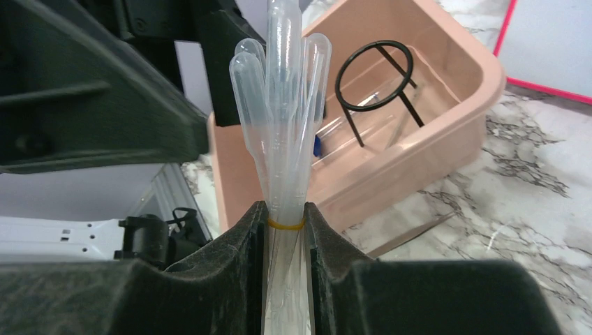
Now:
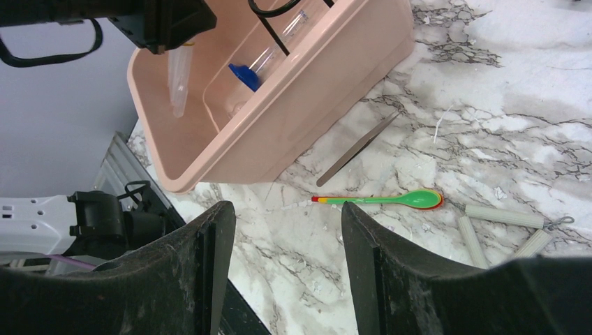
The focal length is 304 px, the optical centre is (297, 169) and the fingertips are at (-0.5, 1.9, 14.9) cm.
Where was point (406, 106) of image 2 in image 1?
[463, 209]
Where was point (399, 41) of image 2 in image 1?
[470, 152]
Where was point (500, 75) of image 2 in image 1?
[565, 205]
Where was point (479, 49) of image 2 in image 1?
[547, 174]
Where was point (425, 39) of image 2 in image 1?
[492, 149]
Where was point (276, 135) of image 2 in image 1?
[328, 204]
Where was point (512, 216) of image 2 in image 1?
out of view
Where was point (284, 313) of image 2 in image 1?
out of view
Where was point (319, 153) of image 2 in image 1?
[367, 230]
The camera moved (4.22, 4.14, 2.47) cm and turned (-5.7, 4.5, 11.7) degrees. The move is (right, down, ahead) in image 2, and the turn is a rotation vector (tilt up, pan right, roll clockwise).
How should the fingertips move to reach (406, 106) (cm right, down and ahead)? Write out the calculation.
Match in image 1: (463, 209)
Lens distortion: small
With the camera's turn undone = (463, 209) rotated by (5.7, -4.5, -11.7) degrees = (434, 147)
Parallax in y = 147 - 106 = 41 px
Pixels from centre = 147 - 169 = -22 px
Depth = (focal length × move down - pixels from centre × move ahead) / parallax = (304 × 4.14 - (-22) × 2.47) / 41 = (1258.56 - (-54.34)) / 41 = 1312.9 / 41 = 32.0 cm
Right of the camera = (x - centre x) × depth / focal length = (406 - 297) × 32.0 / 304 = 11.5 cm
Down from the camera = (y - centre y) × depth / focal length = (106 - 169) × 32.0 / 304 = -6.6 cm
From the fingertips = (right, down, depth) - fingertips = (11.5, -6.6, 32.0) - (-0.5, 1.9, 14.9) = (12.0, -8.5, 17.1) cm
Is that point where the fingertips would close? no
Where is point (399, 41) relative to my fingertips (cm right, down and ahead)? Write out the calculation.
Match in image 1: (470, 152)
Lens distortion: small
With the camera's turn undone = (470, 152) rotated by (5.7, -4.5, -11.7) degrees = (432, 91)
Parallax in y = 91 - 41 = 50 px
Pixels from centre = 91 - 169 = -78 px
Depth = (focal length × move down - pixels from centre × move ahead) / parallax = (304 × 4.14 - (-78) × 2.47) / 50 = (1258.56 - (-192.66)) / 50 = 1451.22 / 50 = 29.0 cm
Right of the camera = (x - centre x) × depth / focal length = (399 - 297) × 29.0 / 304 = 9.7 cm
Down from the camera = (y - centre y) × depth / focal length = (41 - 169) × 29.0 / 304 = -12.2 cm
From the fingertips = (right, down, depth) - fingertips = (9.7, -12.2, 29.0) - (-0.5, 1.9, 14.9) = (10.2, -14.1, 14.1) cm
Is that point where the fingertips would close? no
